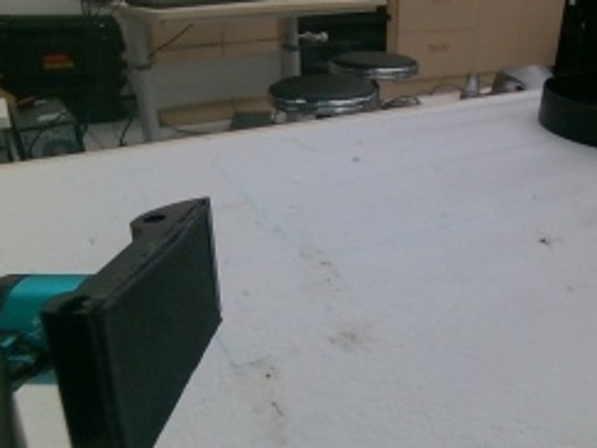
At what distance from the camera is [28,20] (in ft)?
7.500

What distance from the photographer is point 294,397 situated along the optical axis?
186 mm

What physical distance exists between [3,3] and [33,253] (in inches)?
111.47

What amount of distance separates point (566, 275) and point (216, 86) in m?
1.945

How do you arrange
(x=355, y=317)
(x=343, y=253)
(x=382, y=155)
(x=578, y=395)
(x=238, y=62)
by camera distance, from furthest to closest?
(x=238, y=62) → (x=382, y=155) → (x=343, y=253) → (x=355, y=317) → (x=578, y=395)

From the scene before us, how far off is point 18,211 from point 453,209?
0.258 m

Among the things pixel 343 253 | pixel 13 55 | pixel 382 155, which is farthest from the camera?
pixel 13 55

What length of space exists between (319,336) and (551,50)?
2942mm

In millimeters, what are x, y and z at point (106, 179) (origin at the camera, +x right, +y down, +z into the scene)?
(-127, -30, 378)

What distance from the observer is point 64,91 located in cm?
236.9

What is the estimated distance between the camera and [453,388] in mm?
183

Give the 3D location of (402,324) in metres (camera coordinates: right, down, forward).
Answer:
(0.044, 0.042, 0.219)

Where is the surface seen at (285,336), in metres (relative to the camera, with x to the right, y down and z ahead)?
(-0.004, 0.045, 0.216)

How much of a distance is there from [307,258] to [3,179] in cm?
23.3

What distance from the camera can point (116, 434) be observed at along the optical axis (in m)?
0.070

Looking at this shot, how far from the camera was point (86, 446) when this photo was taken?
0.231 feet

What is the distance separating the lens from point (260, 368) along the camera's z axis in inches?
7.88

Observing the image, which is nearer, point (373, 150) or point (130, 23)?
point (373, 150)

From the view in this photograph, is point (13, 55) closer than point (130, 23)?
No

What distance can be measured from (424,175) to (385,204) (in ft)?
0.198

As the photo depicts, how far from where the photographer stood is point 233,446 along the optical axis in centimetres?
16.9

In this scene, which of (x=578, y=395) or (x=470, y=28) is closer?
(x=578, y=395)

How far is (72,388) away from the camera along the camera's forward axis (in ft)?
0.223
